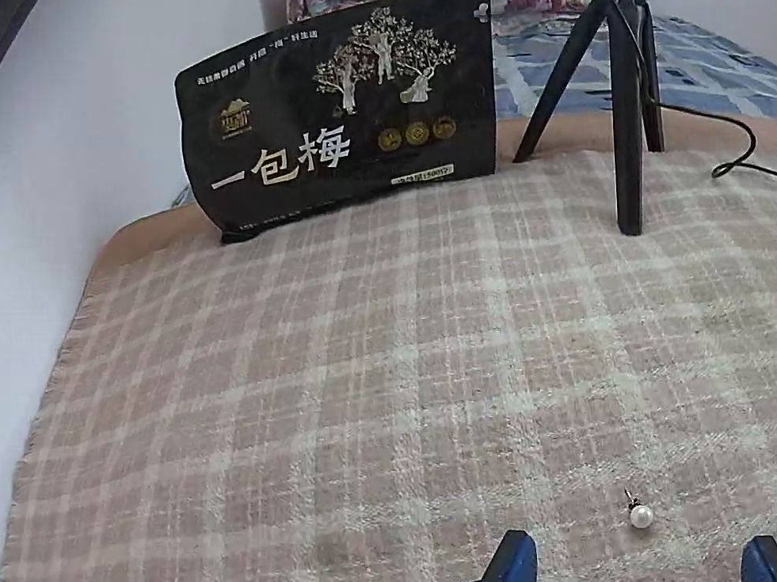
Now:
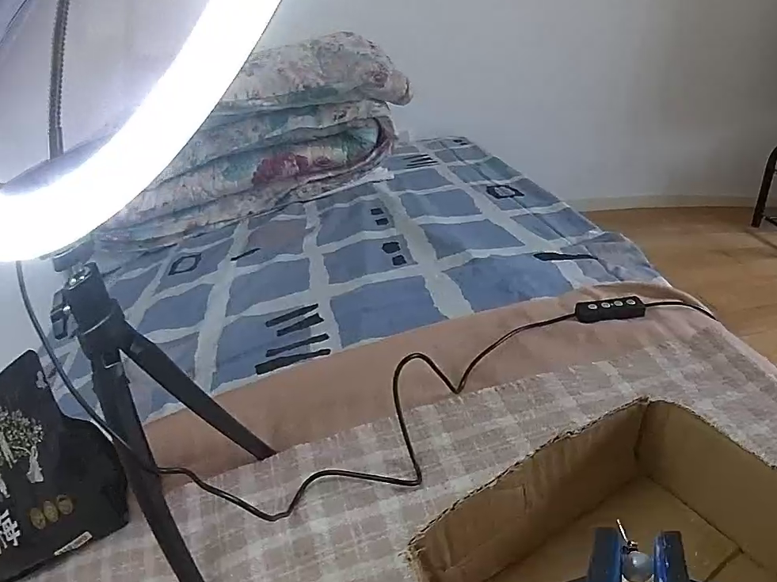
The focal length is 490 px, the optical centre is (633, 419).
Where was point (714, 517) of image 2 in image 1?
out of view
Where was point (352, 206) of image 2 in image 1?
hidden
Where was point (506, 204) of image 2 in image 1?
[754, 69]
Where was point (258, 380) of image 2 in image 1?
hidden
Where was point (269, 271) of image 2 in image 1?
hidden
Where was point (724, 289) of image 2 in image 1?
out of view
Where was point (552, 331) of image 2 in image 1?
out of view
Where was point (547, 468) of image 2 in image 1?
out of view
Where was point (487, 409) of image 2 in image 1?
out of view
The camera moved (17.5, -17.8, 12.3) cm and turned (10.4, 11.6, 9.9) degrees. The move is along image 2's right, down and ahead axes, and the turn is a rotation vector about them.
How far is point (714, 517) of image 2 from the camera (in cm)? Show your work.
In image 1: out of view, so can't triangulate
Estimated depth ≈ 28.6 cm
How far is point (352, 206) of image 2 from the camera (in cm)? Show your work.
In image 1: hidden, so can't triangulate
Estimated depth ≈ 67.5 cm
